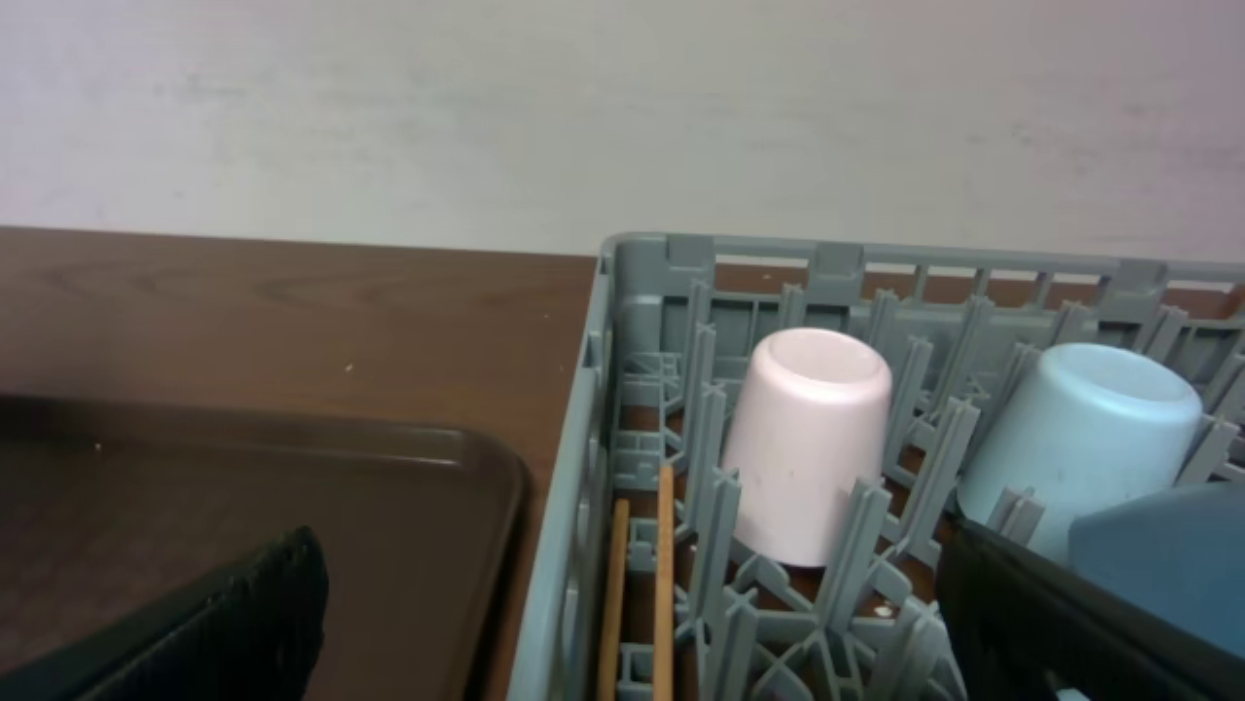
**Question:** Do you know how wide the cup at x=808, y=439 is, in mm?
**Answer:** 62

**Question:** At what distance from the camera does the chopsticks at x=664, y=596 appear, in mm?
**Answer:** 263

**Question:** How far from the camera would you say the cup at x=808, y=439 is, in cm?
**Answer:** 24

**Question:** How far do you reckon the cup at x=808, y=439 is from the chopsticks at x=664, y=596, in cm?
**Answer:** 9

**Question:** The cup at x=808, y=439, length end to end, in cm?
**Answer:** 10

